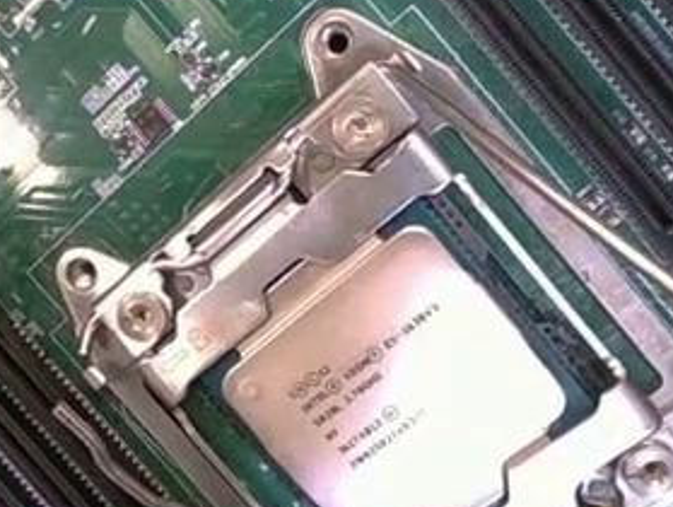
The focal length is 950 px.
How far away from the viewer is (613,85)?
15.1cm

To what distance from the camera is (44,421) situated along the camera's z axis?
164mm

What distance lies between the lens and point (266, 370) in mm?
155

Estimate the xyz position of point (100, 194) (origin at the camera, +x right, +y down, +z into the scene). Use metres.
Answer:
(-0.040, -0.010, 0.160)

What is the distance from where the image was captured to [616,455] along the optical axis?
0.505ft

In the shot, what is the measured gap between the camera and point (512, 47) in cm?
15.1

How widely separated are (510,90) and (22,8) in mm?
79

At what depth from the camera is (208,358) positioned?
0.15 m

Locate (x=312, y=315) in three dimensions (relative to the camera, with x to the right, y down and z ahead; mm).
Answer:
(-4, 10, 153)

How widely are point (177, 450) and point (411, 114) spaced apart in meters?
0.07

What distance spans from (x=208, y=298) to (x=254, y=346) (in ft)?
0.04

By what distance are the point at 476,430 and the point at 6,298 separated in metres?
0.08

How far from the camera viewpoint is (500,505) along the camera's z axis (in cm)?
15.6

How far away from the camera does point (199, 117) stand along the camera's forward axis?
15.7 cm

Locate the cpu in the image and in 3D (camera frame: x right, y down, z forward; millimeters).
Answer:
[416,404], at (12, 24, 154)
